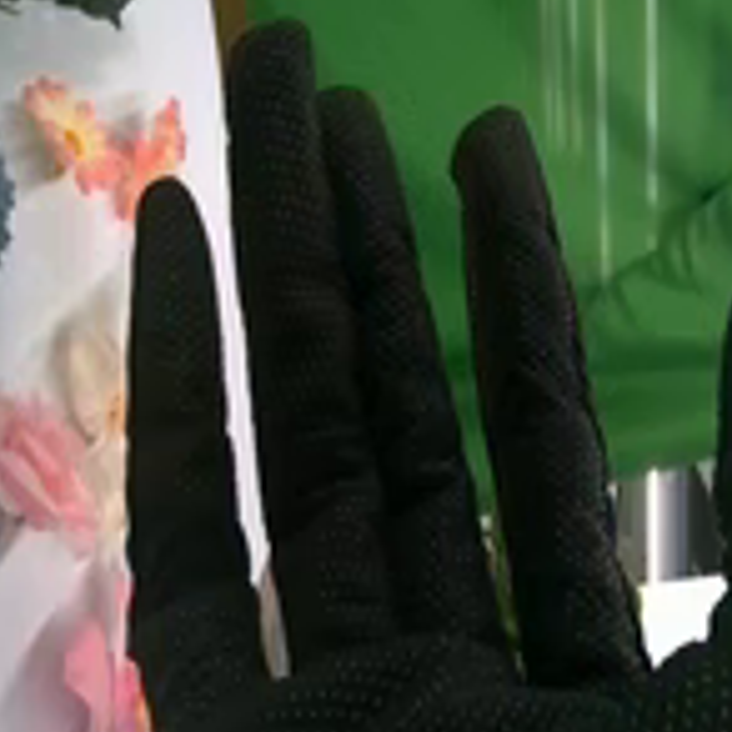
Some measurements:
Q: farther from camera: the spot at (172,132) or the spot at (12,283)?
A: spot at (172,132)
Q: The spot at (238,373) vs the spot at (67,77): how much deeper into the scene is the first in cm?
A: 15.1
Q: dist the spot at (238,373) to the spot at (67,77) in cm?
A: 17.8
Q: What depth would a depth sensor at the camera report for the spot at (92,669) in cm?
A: 26.4
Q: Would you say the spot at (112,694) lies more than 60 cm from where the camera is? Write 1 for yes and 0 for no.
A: 0
